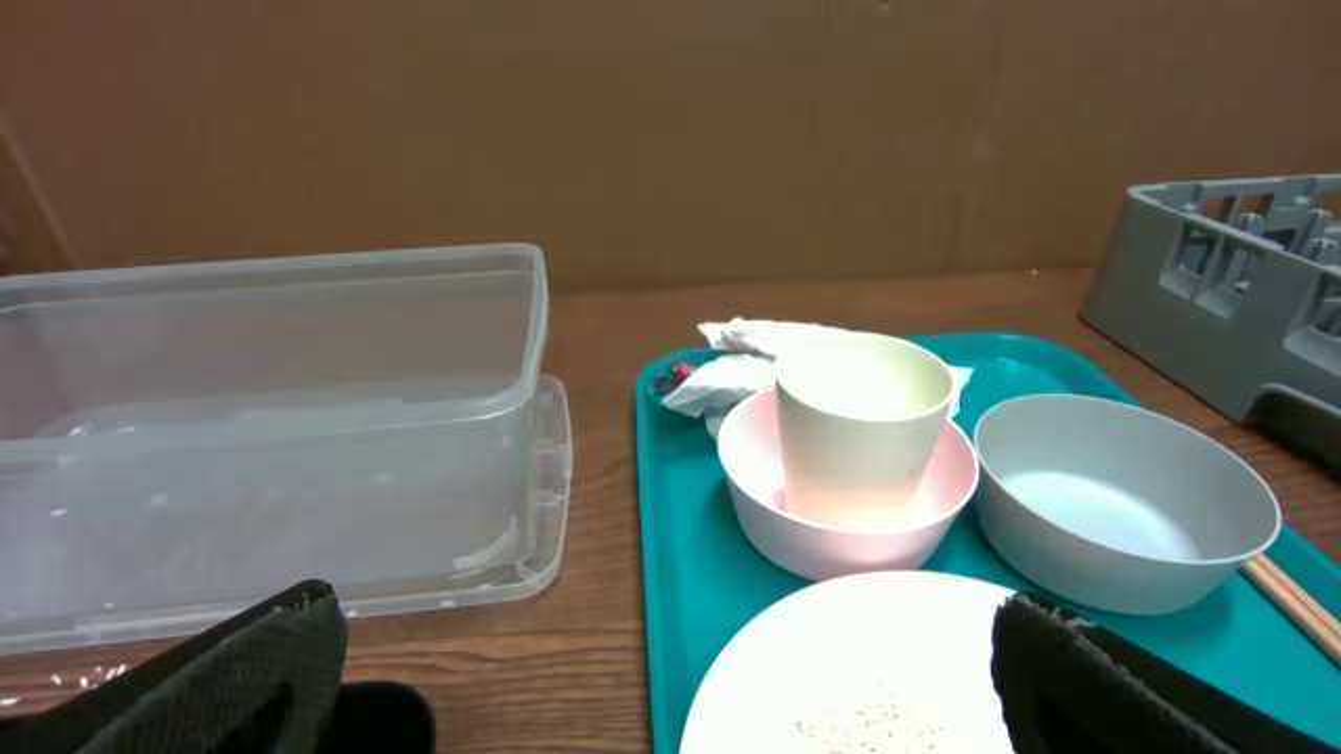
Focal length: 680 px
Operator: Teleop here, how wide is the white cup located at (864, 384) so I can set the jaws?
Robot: ~6.4 centimetres.
